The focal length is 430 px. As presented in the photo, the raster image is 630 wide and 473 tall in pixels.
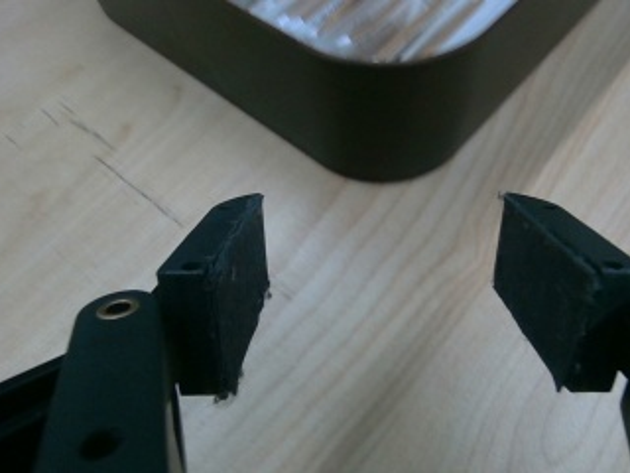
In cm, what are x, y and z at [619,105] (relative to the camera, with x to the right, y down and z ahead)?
(14.2, -6.1, 18.6)

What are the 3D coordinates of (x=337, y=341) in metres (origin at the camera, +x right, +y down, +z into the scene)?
(0.009, 0.038, 0.155)

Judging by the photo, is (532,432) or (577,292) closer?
(577,292)

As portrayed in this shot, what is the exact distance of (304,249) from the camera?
0.17 metres

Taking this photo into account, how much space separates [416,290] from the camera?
15.9cm

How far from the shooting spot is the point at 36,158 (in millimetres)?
215

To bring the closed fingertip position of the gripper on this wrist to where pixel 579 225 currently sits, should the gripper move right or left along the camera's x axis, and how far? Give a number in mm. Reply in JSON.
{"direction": "right", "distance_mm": 41}

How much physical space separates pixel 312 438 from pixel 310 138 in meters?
0.12

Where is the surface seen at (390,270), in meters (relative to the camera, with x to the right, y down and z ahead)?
(0.030, 0.013, 0.164)

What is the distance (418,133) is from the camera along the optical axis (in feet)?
0.52

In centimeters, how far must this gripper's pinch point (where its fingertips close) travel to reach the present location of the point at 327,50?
6.6

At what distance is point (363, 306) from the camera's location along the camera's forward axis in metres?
0.16

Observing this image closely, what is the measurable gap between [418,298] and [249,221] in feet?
0.28

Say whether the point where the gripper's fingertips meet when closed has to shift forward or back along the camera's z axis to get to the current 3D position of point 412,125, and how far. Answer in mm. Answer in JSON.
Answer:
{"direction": "forward", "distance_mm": 46}

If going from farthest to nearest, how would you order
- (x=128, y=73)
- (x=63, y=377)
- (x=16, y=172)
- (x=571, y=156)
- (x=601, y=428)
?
(x=128, y=73) > (x=16, y=172) > (x=571, y=156) > (x=601, y=428) > (x=63, y=377)

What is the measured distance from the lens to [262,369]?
0.15 meters

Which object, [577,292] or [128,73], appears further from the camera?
[128,73]

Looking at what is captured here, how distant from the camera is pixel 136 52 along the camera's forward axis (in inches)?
9.60

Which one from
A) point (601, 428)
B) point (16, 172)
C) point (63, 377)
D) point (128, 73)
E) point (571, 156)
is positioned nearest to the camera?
point (63, 377)

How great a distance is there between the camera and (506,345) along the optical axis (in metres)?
0.15

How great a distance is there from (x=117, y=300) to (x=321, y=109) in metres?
0.11

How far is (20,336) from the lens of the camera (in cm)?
17.3

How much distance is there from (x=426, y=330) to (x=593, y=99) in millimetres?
140

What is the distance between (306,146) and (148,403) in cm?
14.7

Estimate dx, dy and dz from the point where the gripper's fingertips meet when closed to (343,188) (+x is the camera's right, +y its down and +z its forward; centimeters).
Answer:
(-0.2, -1.6, 7.8)

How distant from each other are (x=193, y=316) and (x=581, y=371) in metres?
0.07
